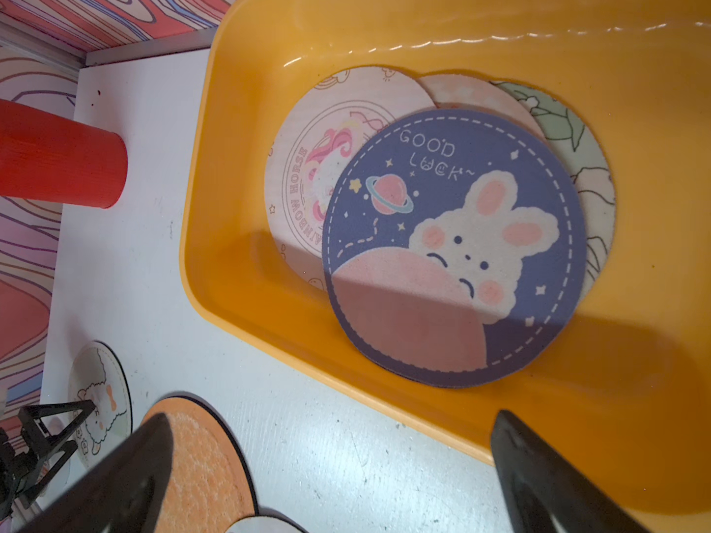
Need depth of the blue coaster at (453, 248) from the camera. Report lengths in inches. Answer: 9.3 in.
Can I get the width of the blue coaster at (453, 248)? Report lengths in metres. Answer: 0.184 m.
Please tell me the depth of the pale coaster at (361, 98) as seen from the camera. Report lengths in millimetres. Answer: 282 mm.
